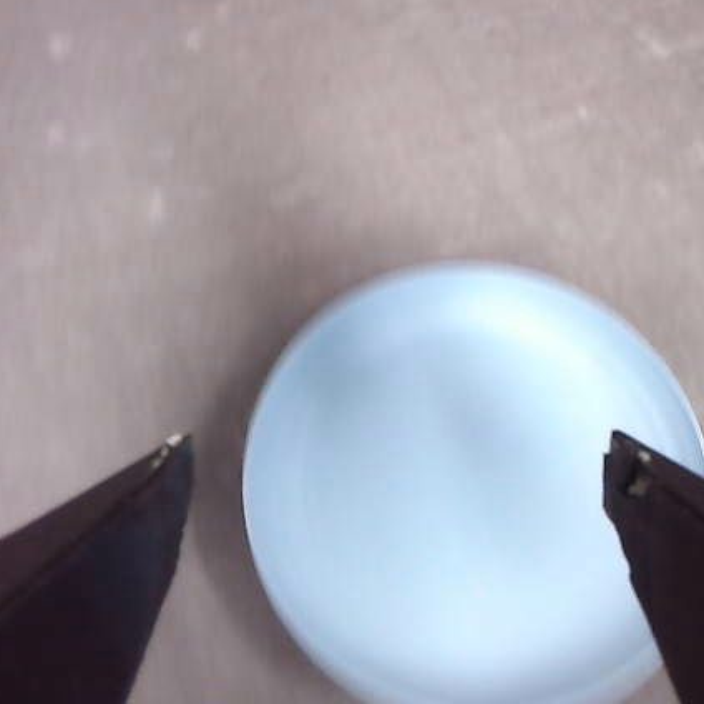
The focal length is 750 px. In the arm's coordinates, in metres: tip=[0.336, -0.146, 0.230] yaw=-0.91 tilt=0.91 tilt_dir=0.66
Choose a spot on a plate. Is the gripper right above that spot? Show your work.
Plate: at (440, 562)
Going straight down, the gripper lands at: (398, 637)
Error right in the picture ≈ 0.018 m
Error up in the picture ≈ 0.030 m
Picture right, in the arm's axes = (cos(yaw), sin(yaw)) = (cos(-0.91), sin(-0.91)) = (0.614, -0.790)
Picture up, in the arm's axes = (-sin(yaw), cos(yaw)) = (0.790, 0.614)
Move = error right * picture right + error up * picture up = 0.018 * (0.614, -0.790) + 0.030 * (0.790, 0.614) = (0.035, 0.004) m
Goal = tip + move = (0.336, -0.146) + (0.035, 0.004) = (0.371, -0.142) m
Distance to move = sqrt(0.035^2 + 0.004^2) = 0.035 m
Lined up (within 0.02 m)? 0.035 >= 0.02, so no
